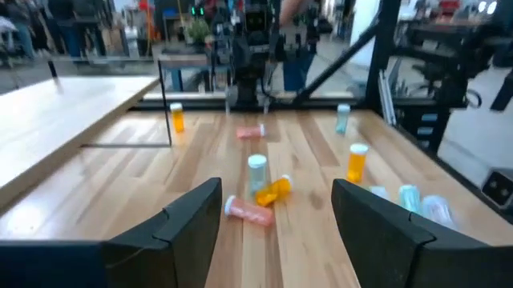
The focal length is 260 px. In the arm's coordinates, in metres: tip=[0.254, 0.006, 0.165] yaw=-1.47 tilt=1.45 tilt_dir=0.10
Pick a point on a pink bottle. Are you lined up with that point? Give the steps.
Pink bottle: at (250, 210)
Going straight down, the gripper lands: below the picture
Error right in the picture ≈ -0.023 m
Error up in the picture ≈ 0.190 m
Picture right, in the arm's axes = (cos(yaw), sin(yaw)) = (cos(-1.47), sin(-1.47)) = (0.101, -0.995)
Picture up, in the arm's axes = (-sin(yaw), cos(yaw)) = (0.995, 0.101)
Move = error right * picture right + error up * picture up = -0.023 * (0.101, -0.995) + 0.190 * (0.995, 0.101) = (0.187, 0.042) m
New position = tip + move = (0.254, 0.006) + (0.187, 0.042) = (0.441, 0.048) m
Distance to move = sqrt(0.187^2 + 0.042^2) = 0.192 m
Lined up (within 0.02 m)? 0.192 >= 0.02, so no
